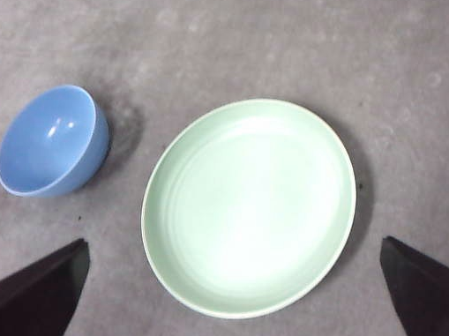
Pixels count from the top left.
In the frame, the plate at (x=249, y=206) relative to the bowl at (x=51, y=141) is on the right.
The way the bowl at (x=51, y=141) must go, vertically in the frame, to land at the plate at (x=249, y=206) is down.
